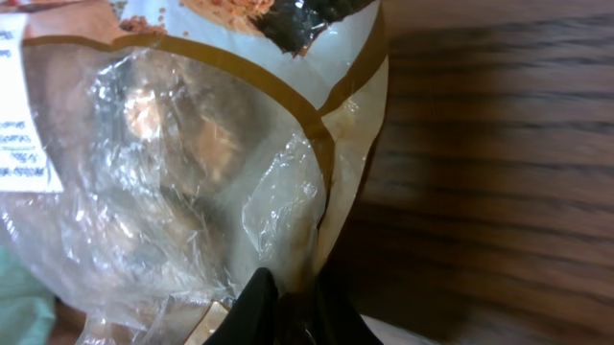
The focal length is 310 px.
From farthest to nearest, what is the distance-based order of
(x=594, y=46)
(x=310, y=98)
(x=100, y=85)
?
(x=100, y=85)
(x=310, y=98)
(x=594, y=46)

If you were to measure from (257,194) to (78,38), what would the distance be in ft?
0.29

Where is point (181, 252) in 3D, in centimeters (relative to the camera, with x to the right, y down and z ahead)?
(-4.3, 2.8, 10.8)

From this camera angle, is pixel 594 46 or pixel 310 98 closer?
pixel 594 46

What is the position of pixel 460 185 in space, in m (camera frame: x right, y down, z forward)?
(0.038, 0.004, 0.076)

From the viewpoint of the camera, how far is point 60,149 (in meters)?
0.12

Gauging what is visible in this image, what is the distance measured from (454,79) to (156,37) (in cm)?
9.1

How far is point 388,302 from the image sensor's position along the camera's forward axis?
3.52 inches

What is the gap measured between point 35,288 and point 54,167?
0.270 feet

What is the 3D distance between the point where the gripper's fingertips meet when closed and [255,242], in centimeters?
2.0

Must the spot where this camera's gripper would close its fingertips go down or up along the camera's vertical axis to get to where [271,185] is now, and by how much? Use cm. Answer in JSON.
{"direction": "up", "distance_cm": 3.1}

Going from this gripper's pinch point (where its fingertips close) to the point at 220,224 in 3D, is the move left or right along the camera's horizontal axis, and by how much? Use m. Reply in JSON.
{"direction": "left", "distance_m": 0.028}

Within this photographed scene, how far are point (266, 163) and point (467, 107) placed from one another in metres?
0.06

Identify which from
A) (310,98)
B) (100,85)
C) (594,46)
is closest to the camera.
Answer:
(594,46)

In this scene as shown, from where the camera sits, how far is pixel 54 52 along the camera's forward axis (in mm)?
116

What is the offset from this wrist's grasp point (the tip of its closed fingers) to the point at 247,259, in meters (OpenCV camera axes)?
(-0.018, -0.007, 0.003)

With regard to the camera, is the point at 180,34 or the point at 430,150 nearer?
the point at 430,150

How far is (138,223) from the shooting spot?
0.11m

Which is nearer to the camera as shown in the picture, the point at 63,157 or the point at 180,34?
the point at 180,34

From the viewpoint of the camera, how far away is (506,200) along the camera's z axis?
0.07m

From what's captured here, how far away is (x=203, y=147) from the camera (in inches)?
3.96

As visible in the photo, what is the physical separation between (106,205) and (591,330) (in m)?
0.15

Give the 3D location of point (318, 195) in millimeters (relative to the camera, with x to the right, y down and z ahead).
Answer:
(4, 7, 88)

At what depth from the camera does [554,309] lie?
2.89 inches

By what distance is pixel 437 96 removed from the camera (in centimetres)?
7.5

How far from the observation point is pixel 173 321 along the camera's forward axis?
116 millimetres

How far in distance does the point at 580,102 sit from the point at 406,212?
4.4 centimetres
